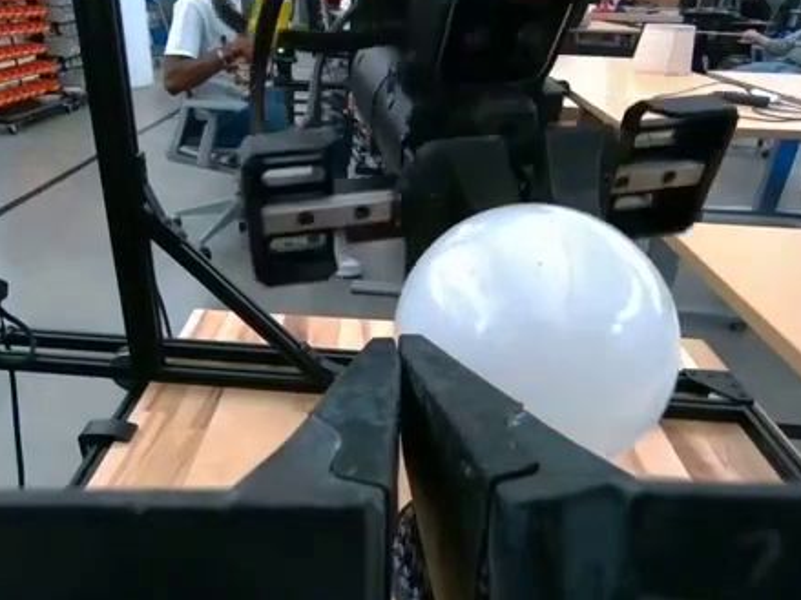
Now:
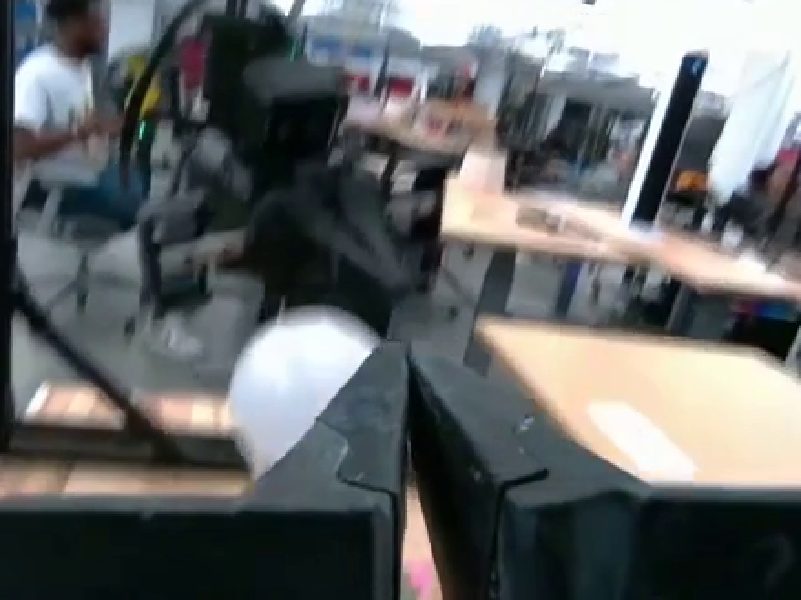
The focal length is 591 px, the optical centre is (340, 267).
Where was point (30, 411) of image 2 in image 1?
[181, 338]
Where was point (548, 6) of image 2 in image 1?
out of view
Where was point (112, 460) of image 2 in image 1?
[260, 387]
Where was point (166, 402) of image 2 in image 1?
[313, 326]
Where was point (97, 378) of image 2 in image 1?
[241, 305]
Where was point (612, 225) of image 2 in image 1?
out of view
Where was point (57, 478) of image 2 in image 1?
[207, 405]
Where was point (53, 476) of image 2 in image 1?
[203, 403]
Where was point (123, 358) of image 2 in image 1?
hidden
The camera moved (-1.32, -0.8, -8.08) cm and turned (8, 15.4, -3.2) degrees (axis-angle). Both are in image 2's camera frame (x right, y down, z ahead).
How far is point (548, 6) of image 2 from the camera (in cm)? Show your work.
Same point in image 1: out of view, so can't triangulate
Depth by eye ≈ 473.7 cm
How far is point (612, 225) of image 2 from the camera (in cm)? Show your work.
Same point in image 1: out of view, so can't triangulate
Depth by eye ≈ 280.7 cm
